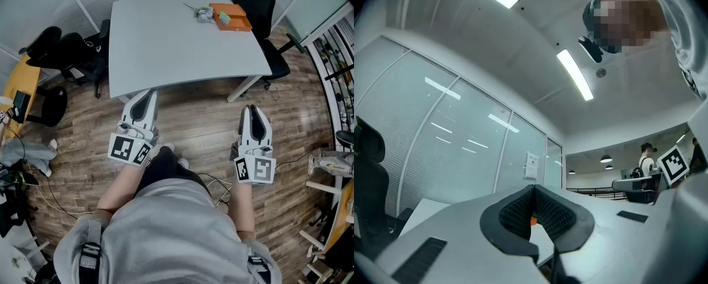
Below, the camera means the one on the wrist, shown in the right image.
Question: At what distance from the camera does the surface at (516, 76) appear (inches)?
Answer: Around 88.3in.

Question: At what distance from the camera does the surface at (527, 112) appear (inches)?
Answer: Around 88.2in.

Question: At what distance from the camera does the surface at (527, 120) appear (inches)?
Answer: Around 84.5in.

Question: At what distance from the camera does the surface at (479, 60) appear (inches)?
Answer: Around 57.9in.

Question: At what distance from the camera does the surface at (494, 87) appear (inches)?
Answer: Around 66.1in.

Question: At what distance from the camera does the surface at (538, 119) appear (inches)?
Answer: Around 99.7in.

